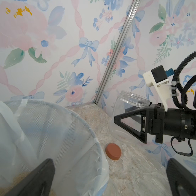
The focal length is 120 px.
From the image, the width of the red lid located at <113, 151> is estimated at 8.1 cm.
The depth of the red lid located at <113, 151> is 59.0 cm.
